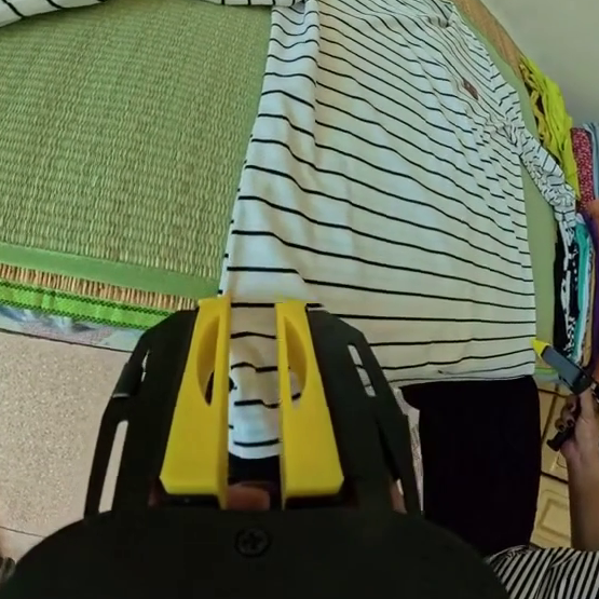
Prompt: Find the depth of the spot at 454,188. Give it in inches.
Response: 15.0

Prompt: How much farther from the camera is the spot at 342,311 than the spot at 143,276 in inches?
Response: 3.2

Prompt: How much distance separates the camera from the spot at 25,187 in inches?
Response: 5.8

